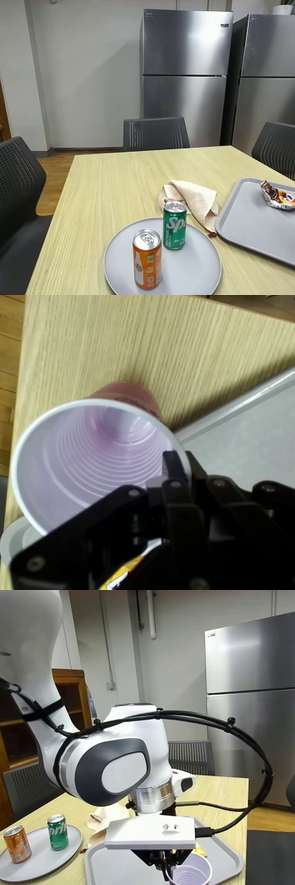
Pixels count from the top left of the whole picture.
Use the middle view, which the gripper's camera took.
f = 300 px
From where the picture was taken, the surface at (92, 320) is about 251 mm away.
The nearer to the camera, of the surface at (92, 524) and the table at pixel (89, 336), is the surface at (92, 524).
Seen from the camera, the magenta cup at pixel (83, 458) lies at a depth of 211 mm.
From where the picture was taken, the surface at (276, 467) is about 302 mm away.
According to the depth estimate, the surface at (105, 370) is 267 mm from the camera.
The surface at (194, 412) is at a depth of 283 mm.
